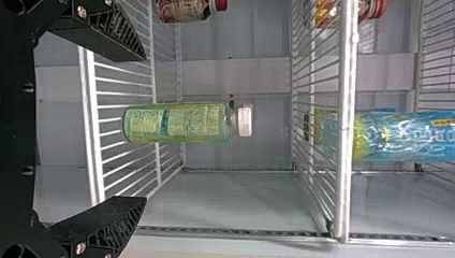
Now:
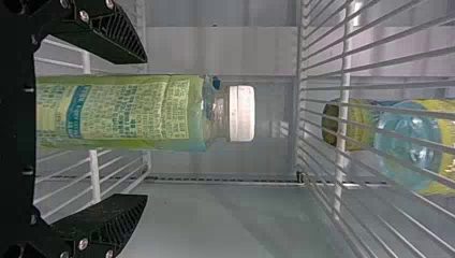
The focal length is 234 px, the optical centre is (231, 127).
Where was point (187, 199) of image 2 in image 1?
[213, 180]
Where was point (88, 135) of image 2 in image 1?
[171, 134]
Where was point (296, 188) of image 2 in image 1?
[291, 174]
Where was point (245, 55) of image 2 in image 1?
[252, 78]
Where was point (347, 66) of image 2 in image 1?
[312, 91]
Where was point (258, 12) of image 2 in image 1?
[261, 47]
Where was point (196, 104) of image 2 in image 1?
[222, 118]
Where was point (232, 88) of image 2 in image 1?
[239, 109]
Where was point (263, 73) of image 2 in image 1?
[266, 91]
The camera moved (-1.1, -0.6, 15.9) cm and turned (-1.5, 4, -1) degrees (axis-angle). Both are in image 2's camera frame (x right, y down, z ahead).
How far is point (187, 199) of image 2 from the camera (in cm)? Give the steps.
Same point in image 1: (213, 180)
Lens distortion: small
With the camera's turn undone = (213, 180) rotated by (1.5, -4, 1) degrees = (196, 174)
Shift in y = 174 − 199 = -25 px
Pixels from centre = 174 − 127 = 47 px
Depth = (focal length × move down − pixels from centre × move ahead) / shift = (234 × (-0.6) − 47 × 15.9) / (-25) = (-140.4 − 747.3) / (-25) = -887.7 / (-25) = 35.5 cm
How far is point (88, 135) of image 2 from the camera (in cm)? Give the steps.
Same point in image 1: (171, 134)
Lens distortion: small
With the camera's turn undone = (171, 134) rotated by (1.5, -4, 1) degrees = (153, 127)
Shift in x = 153 − 88 = 65 px
Pixels from centre = 153 − 231 = -78 px
Depth = (focal length × move right − pixels from centre × move ahead) / shift = (234 × (-1.1) − (-78) × 15.9) / 65 = (-257.4 − (-1240.2)) / 65 = 982.8 / 65 = 15.1 cm
